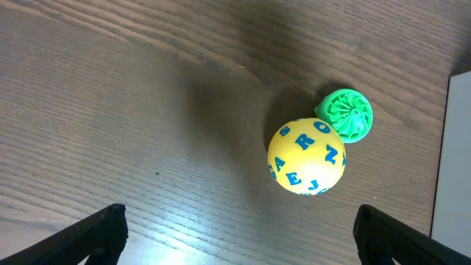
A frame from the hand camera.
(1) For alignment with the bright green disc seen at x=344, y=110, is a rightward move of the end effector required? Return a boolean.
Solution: True
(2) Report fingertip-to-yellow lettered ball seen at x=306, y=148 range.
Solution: 10.3 centimetres from the fingertips.
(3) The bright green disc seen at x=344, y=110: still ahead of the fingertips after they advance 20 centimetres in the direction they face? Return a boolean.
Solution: False
